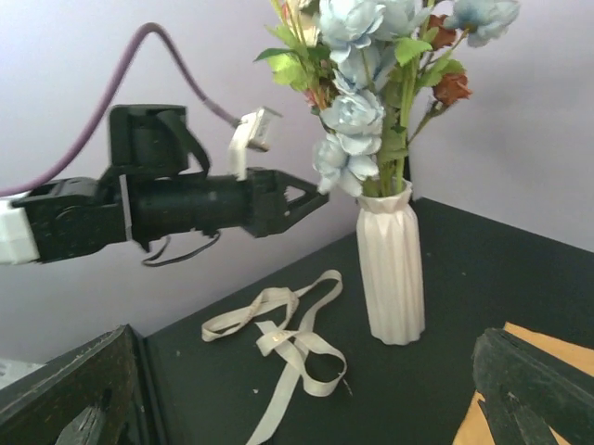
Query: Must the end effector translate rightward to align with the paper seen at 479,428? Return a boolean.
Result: True
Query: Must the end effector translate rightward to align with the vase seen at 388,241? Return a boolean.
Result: True
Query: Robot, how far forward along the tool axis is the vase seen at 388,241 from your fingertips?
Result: 32.8 cm
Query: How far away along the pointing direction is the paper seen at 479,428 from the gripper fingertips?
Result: 19.3 cm
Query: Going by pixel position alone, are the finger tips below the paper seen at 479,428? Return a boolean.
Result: False
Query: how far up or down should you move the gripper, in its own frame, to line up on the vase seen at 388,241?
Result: Down 14.6 cm
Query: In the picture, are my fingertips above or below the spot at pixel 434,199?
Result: Below
